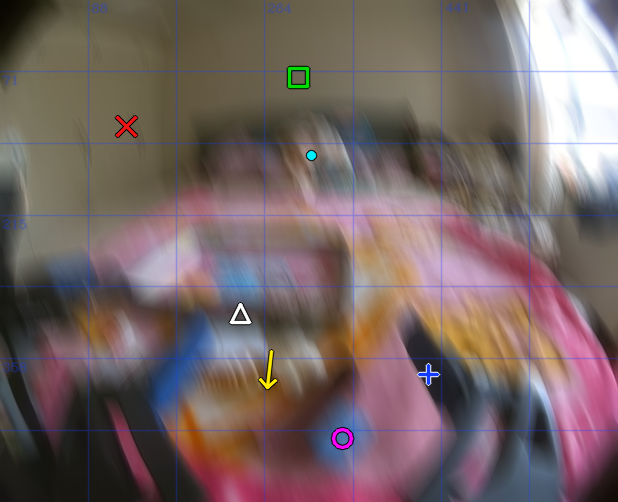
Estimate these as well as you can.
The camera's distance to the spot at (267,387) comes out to 0.188 m.
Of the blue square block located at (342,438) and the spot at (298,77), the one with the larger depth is the spot at (298,77).
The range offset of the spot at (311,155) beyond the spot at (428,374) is 1.135 m.
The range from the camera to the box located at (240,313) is 0.232 m.
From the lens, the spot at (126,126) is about 1.809 m away.
